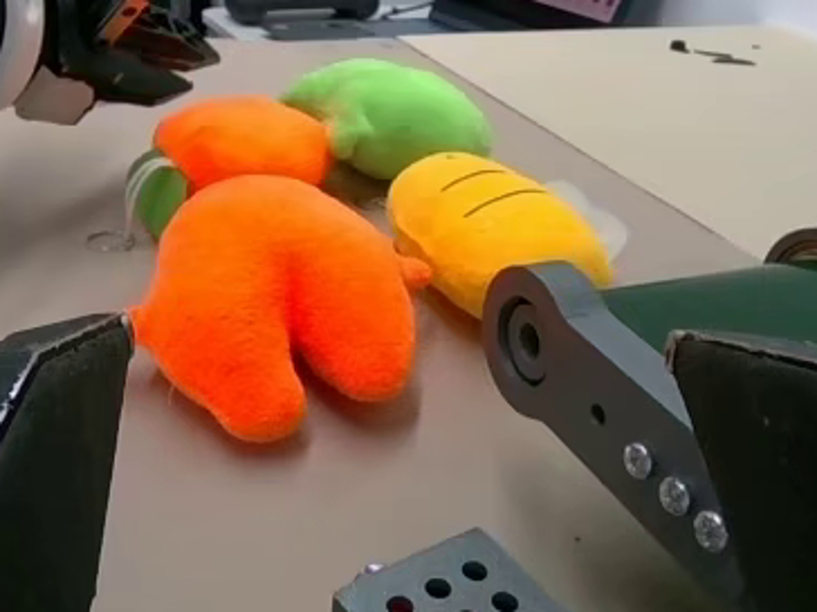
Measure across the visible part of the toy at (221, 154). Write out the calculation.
True size ≈ 9.2 cm
Edges: (128, 185), (318, 123)
Size in pixels = √((318 − 128)² + (185 − 123)²) = 200 px
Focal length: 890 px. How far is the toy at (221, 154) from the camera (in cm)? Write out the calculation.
Depth = focal length × true size ÷ size in pixels = 890 × 9.2 ÷ 200 = 40.9 cm
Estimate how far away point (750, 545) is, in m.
0.087
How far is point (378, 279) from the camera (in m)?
0.290
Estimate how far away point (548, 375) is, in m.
0.225
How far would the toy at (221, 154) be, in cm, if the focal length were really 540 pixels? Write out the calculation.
Depth = focal length × true size ÷ size in pixels = 540 × 9.2 ÷ 200 = 24.8 cm
